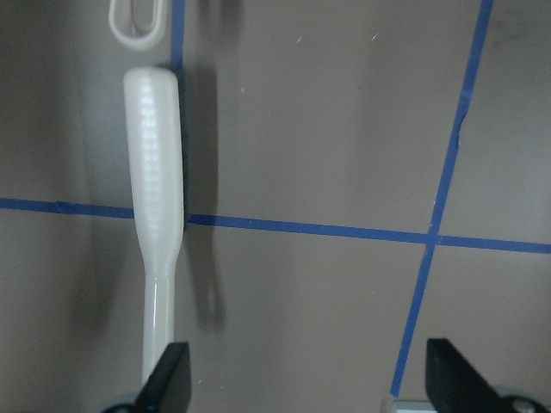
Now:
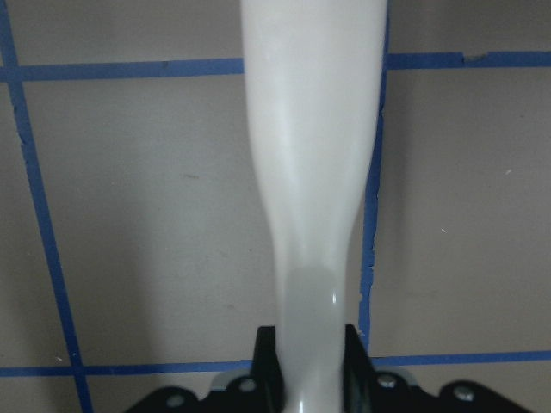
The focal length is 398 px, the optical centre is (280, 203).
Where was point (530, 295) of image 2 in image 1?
[324, 166]
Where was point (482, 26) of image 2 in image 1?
out of view
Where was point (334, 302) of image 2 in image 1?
moved
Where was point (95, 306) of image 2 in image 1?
out of view
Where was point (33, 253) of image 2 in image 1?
out of view
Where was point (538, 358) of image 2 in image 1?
[334, 233]
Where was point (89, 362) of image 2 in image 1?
out of view
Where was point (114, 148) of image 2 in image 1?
out of view
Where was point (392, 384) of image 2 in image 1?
on the gripper
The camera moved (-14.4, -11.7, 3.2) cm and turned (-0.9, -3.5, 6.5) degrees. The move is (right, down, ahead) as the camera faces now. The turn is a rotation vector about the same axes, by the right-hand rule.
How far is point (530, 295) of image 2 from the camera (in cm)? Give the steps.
In image 1: (324, 166)
Lens distortion: small
Corrected for the turn = (324, 166) rotated by (0.9, 3.5, -6.5) degrees = (344, 153)
Disparity in x = 344 − 530 = -186 px
Pixels from centre = 344 − 280 = 64 px
Depth = (focal length × move right − pixels from centre × move ahead) ÷ disparity = (398 × (-14.4) − 64 × 3.2) ÷ (-186) = (-5731.2 − 204.8) ÷ (-186) = -5936 ÷ (-186) = 31.9 cm
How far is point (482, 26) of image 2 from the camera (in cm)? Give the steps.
In image 1: out of view, so can't triangulate
Estimated depth ≈ 25.3 cm
